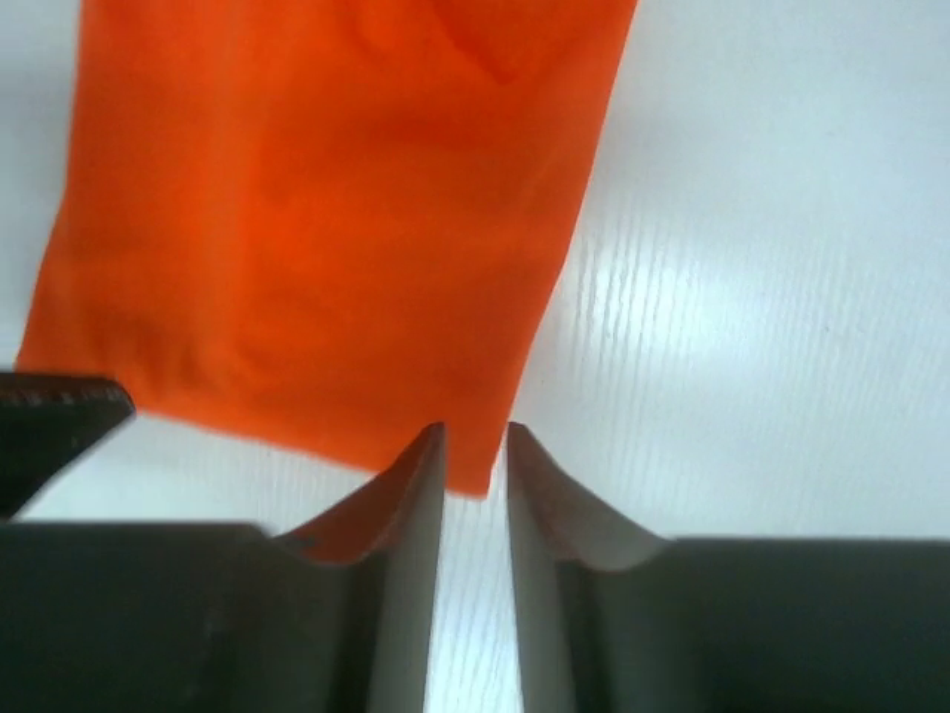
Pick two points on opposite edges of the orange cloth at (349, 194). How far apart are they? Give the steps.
Physical size ≈ 19.4 cm
Edge pixels: (72, 123), (564, 250)
Size in the image = √((564 - 72)² + (250 - 123)²) = 508 px
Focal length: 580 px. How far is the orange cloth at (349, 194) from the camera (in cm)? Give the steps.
Depth = focal length × physical size / size in the image = 580 × 19.4 / 508 = 22.1 cm
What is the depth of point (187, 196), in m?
0.22
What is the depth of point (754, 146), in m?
0.21
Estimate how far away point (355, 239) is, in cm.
21.5
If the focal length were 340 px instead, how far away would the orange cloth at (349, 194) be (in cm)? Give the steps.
Depth = focal length × physical size / size in the image = 340 × 19.4 / 508 = 13.0 cm
